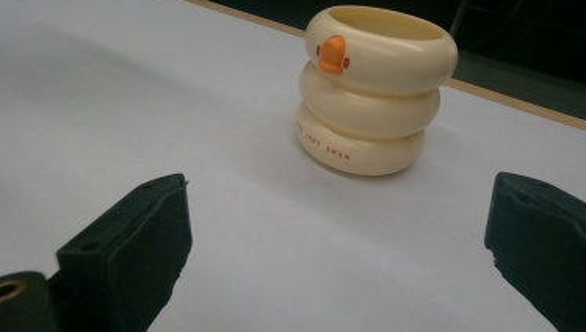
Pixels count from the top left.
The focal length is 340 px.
### Give me the range from the camera to the spot at pixel (193, 184). I need it in inches. Reply in plain English.
The depth is 8.9 inches.

### whats closer to the camera the spot at pixel (184, 47) or the spot at pixel (101, 313)
Reply in plain English.
Should be the spot at pixel (101, 313).

### nearer the camera? the spot at pixel (168, 133) or the spot at pixel (119, 44)
Reply in plain English.
Pretty sure it's the spot at pixel (168, 133).

### what is distance between the spot at pixel (137, 97) and the spot at pixel (168, 133)
I need it in inches. Reply in plain English.
My estimate is 2.6 inches.

### Estimate the distance between the camera and the spot at pixel (126, 224). I need it in inches. Reply in plain English.
Around 2.7 inches.

### Are the camera and the spot at pixel (137, 97) less than 5.9 inches apart? Return a boolean.
False

